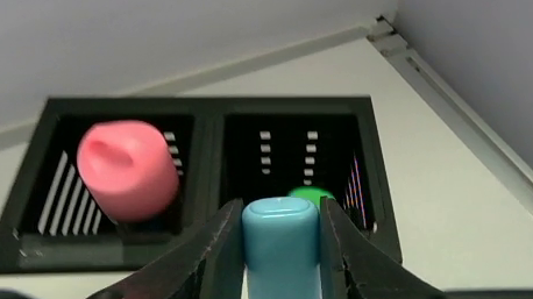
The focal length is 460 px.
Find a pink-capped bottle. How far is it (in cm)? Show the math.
Pixel: (127, 168)
Edge pixels: (109, 121), (146, 219)
Apparent size = sqrt((146 - 109)^2 + (219 - 121)^2) = 105 px
True size ≈ 5.0 cm
Depth = focal length * true size / apparent size = 460 * 5.0 / 105 = 21.9 cm
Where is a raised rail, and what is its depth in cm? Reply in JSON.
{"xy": [482, 127], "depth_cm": 46.3}
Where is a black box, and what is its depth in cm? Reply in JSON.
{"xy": [383, 207], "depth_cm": 22.9}
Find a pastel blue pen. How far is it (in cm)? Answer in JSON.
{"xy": [281, 260], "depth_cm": 13.3}
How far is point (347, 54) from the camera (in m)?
0.509
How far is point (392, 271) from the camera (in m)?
0.088
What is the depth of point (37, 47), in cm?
40.0
